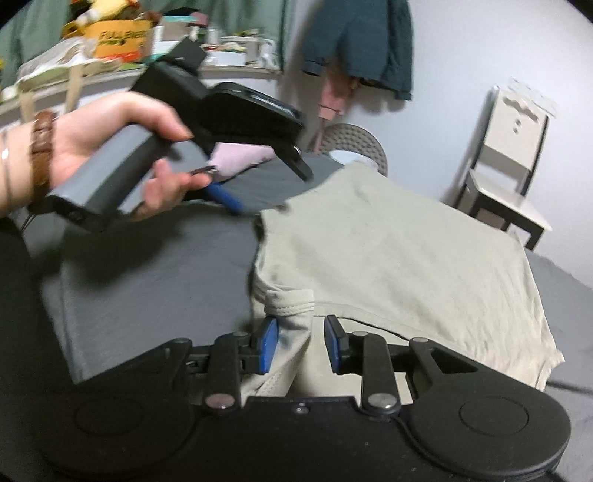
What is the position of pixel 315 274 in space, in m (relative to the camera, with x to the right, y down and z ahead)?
(0.011, 0.015, 0.243)

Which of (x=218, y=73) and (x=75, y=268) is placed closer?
(x=75, y=268)

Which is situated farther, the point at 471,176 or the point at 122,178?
the point at 471,176

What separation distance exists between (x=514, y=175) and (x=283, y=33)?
4.538 ft

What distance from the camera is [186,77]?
17.2cm

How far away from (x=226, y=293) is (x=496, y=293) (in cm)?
29.4

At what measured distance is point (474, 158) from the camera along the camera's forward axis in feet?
3.796

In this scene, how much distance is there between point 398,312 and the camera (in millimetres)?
225

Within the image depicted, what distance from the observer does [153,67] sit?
0.154 m

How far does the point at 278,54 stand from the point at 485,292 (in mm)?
1241

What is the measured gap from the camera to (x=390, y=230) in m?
0.326

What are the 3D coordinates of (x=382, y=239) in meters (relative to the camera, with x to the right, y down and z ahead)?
(0.091, -0.022, 0.308)

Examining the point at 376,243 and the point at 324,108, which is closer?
the point at 376,243

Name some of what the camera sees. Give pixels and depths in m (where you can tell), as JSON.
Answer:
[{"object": "pale green shirt", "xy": [400, 252], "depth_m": 0.295}, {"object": "teal jacket", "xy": [363, 41], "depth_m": 0.867}, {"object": "grey bed sheet", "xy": [148, 267], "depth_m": 0.220}, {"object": "folded pink garment", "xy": [237, 158], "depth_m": 0.368}, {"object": "woven basket", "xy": [351, 141], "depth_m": 1.480}, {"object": "cluttered shelf", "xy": [111, 41]}]

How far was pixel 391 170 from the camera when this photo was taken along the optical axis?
1510 millimetres

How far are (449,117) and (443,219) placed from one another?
48.01 inches

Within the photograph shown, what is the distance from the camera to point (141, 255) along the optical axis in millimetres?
228

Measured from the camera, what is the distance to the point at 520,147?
3.345 ft
